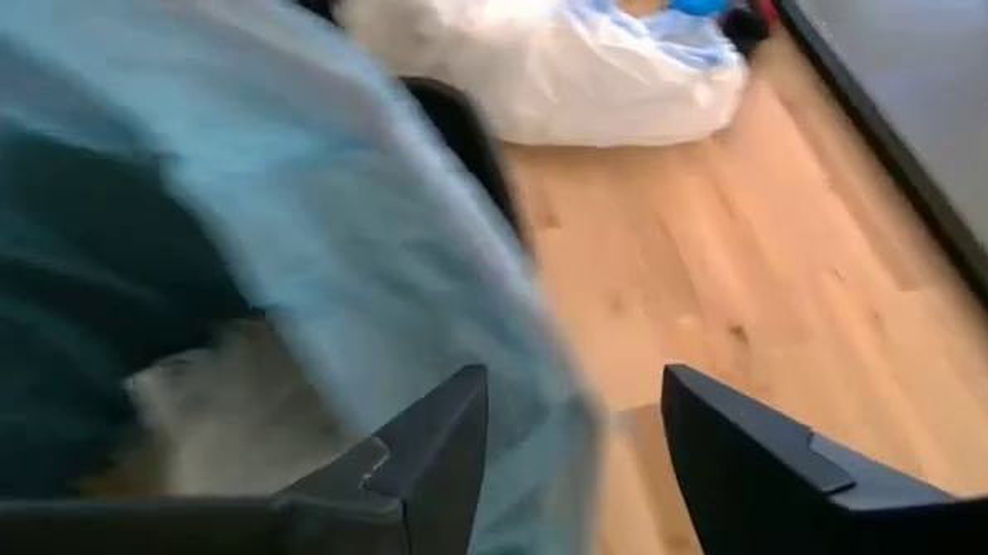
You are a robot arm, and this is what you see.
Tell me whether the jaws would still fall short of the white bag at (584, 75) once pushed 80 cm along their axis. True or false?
False
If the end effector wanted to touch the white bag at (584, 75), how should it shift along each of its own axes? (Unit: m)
Right: 0.037 m, up: 0.075 m and forward: 0.426 m
